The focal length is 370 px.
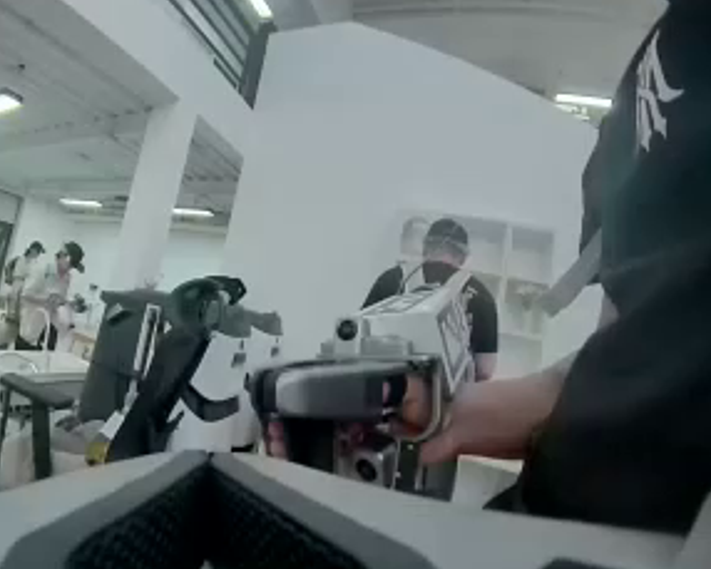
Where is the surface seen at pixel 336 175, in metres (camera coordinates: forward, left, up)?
(2.917, 0.118, 0.846)

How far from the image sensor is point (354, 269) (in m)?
2.727

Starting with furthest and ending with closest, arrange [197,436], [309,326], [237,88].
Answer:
1. [237,88]
2. [309,326]
3. [197,436]

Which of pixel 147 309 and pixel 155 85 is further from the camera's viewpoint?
pixel 155 85

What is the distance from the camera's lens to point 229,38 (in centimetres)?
302.5

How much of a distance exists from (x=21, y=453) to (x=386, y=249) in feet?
7.874

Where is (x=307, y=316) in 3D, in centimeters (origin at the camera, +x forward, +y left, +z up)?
(271.7, 33.9, -23.4)

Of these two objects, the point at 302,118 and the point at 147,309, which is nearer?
the point at 147,309

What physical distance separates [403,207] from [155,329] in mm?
1924

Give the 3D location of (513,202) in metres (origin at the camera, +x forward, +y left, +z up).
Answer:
(2.630, -1.079, 0.537)

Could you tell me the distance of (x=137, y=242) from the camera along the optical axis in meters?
2.068

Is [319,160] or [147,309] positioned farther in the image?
[319,160]

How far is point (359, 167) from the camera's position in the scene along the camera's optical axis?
2.890 m

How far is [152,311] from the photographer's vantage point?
1446 mm

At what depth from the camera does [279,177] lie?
3.035 meters

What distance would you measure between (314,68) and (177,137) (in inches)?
61.85

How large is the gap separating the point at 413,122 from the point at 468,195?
2.314 ft

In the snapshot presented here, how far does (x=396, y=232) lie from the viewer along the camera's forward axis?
8.942ft

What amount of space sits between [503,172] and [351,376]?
2.800 m

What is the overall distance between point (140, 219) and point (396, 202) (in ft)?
5.862

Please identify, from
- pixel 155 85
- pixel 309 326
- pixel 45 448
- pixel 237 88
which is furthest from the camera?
pixel 237 88

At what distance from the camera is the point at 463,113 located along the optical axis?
2.828 meters

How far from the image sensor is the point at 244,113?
10.025ft
